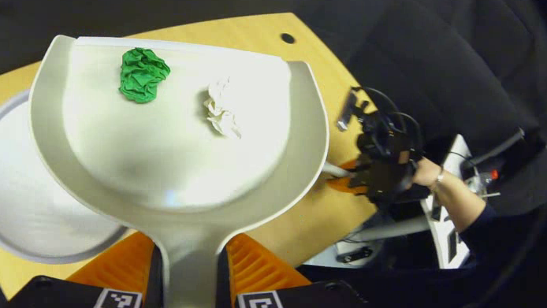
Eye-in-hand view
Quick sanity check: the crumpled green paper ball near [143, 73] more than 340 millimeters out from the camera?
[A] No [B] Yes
[A]
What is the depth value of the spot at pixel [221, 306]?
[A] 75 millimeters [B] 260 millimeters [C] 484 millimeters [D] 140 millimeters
[A]
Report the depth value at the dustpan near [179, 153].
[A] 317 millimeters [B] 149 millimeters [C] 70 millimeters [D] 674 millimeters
[B]
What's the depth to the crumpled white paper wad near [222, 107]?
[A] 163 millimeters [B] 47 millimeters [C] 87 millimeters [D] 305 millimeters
[A]
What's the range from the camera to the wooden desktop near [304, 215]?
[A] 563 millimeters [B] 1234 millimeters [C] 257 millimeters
[A]
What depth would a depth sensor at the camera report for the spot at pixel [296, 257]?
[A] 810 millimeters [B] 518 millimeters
[B]
